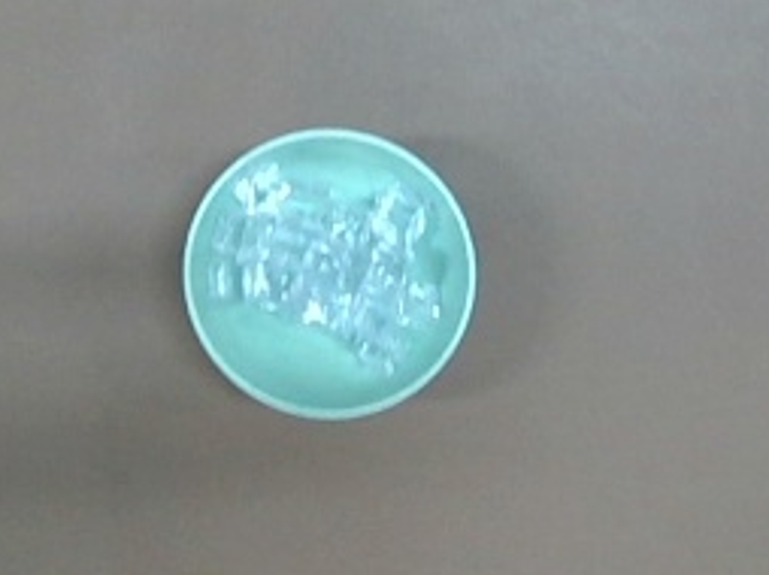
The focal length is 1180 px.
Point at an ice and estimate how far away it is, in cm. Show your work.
Position in the image: (328, 270)
Edges: (237, 209), (441, 301)
Apparent size = √((441 - 237)² + (301 - 209)²) = 224 px
True size ≈ 10.7 cm
Depth = focal length × true size / apparent size = 1180 × 10.7 / 224 = 56.4 cm
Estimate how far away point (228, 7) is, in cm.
57.0
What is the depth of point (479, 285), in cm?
59.7
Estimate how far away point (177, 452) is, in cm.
60.2
